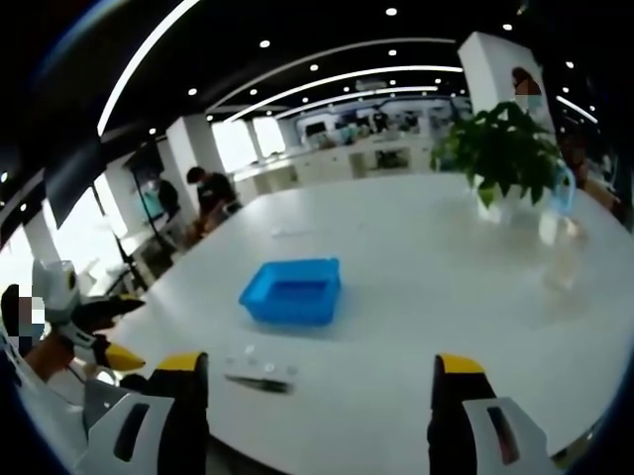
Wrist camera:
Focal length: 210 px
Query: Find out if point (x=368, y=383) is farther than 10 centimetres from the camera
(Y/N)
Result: Y
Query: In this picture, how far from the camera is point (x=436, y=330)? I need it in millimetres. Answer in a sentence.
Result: The distance from the camera to point (x=436, y=330) is 264 millimetres.
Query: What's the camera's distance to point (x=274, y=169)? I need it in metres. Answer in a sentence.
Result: Point (x=274, y=169) sits 3.31 metres from the camera.
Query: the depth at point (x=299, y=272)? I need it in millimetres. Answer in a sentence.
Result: Point (x=299, y=272) lies at roughly 428 millimetres from the camera.
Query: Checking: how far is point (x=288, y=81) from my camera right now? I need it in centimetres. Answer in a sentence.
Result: From the lens, point (x=288, y=81) is about 333 centimetres away.
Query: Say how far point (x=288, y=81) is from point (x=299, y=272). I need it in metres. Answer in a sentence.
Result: Taking depth into account, point (x=288, y=81) and point (x=299, y=272) are 4.75 metres apart.
